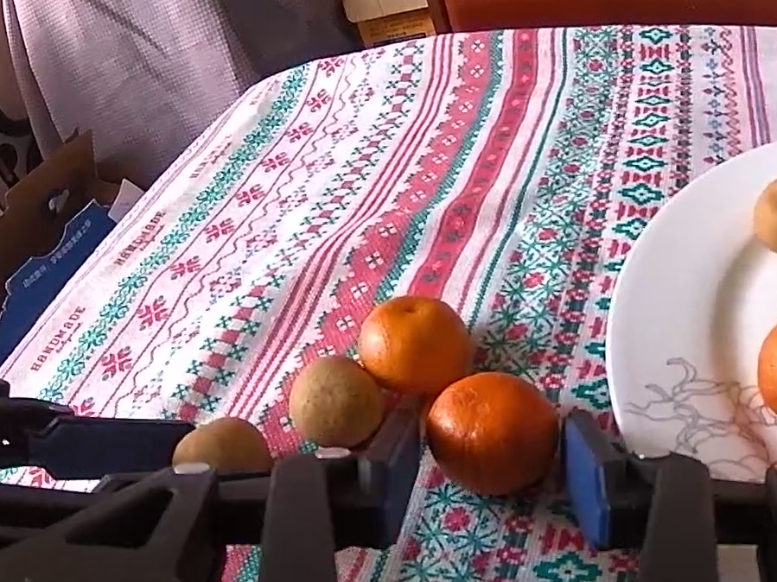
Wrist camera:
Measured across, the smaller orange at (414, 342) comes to 34 mm.
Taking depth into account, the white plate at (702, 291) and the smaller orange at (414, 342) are 87 mm apart.
